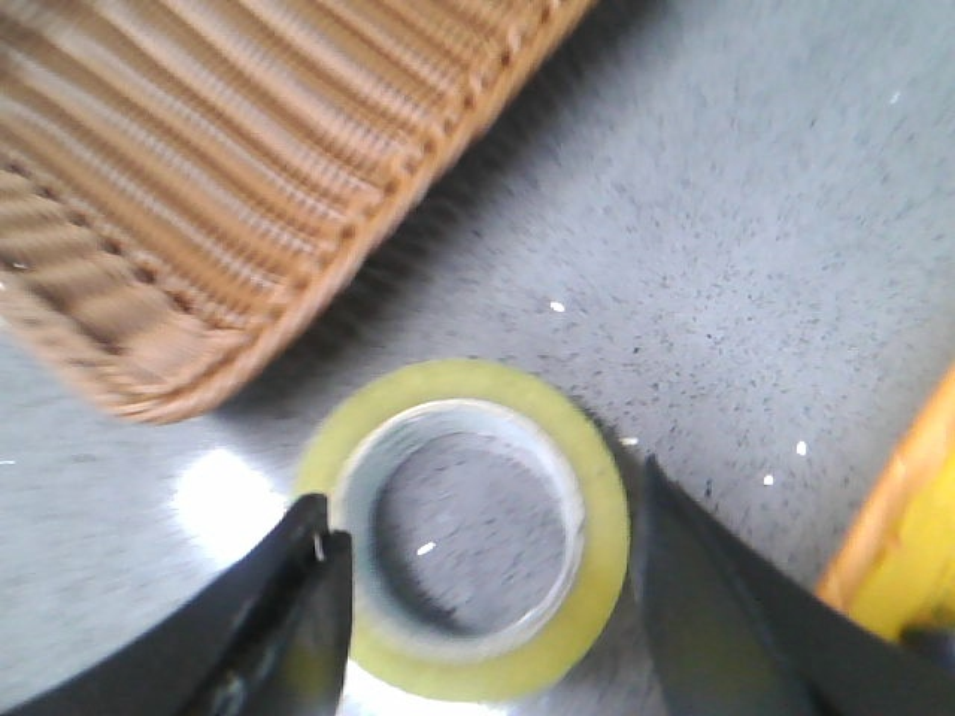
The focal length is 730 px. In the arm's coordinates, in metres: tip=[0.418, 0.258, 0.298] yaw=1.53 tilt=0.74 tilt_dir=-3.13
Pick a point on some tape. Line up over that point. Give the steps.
Tape: pixel (505, 667)
Where the gripper would land: (514, 595)
Error right in the image ≈ -0.003 m
Error up in the image ≈ -0.022 m
Image right, in the arm's axes = (cos(yaw), sin(yaw)) = (cos(1.53), sin(1.53)) = (0.041, 0.999)
Image up, in the arm's axes = (-sin(yaw), cos(yaw)) = (-0.999, 0.041)
Move = error right × image right + error up × image up = -0.003 × (0.041, 0.999) + (-0.022) × (-0.999, 0.041) = (0.022, -0.004) m
Target = tip + move = (0.418, 0.258) + (0.022, -0.004) = (0.440, 0.254) m
Distance to move = √(0.022² + (-0.004)²) = 0.022 m
Already lined up (within 0.02 m)? 0.022 ≥ 0.02, so no
